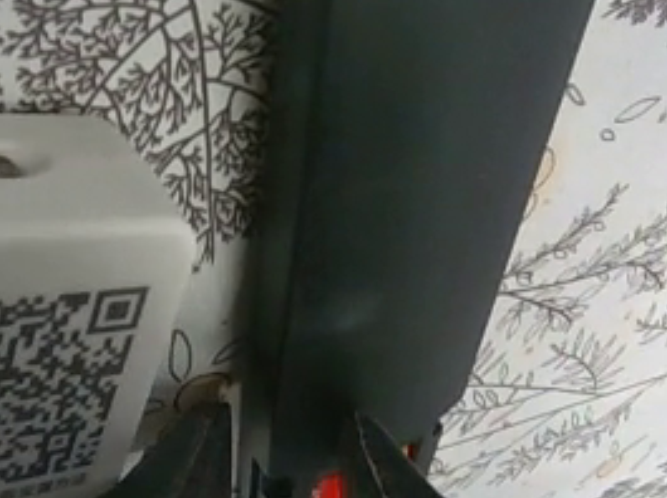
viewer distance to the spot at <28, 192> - 8.5 centimeters
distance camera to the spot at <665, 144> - 17.5 centimeters
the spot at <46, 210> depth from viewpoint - 8.3 centimeters
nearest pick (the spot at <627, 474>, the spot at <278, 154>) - The spot at <278, 154>
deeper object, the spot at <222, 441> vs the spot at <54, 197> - The spot at <222, 441>
